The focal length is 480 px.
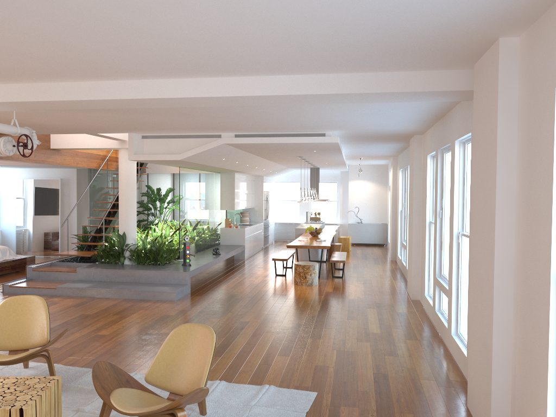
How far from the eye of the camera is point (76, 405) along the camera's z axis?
12.9 feet

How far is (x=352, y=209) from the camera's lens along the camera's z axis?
1661 centimetres

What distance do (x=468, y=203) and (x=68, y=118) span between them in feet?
16.5

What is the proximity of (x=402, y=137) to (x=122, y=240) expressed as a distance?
540 centimetres

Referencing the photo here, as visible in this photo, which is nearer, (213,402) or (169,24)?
(169,24)

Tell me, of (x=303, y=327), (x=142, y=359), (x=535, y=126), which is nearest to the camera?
(x=535, y=126)

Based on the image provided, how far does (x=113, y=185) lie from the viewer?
12.0m

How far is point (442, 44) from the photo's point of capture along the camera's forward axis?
11.0 feet

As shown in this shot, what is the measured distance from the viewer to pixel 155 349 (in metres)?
5.34

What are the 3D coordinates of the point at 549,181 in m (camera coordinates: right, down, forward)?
(1.50, -0.15, 2.67)

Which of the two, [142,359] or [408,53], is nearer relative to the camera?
[408,53]

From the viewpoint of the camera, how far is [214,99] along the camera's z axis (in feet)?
14.9

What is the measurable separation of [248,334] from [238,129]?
307 cm

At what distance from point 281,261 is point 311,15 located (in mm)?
9677

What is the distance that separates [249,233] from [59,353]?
8.10 metres

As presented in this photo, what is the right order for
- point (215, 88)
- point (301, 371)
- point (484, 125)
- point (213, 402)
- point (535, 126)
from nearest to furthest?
point (535, 126) → point (484, 125) → point (213, 402) → point (215, 88) → point (301, 371)

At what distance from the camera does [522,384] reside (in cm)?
306

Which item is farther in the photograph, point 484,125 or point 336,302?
point 336,302

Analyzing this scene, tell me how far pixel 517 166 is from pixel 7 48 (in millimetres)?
3702

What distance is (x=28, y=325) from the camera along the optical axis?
4.55m

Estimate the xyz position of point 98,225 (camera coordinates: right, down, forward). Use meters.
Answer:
(-4.22, 0.39, 11.30)

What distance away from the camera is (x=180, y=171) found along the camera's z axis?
32.1 feet

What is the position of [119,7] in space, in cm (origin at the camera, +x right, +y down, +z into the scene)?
(-90, -114, 274)
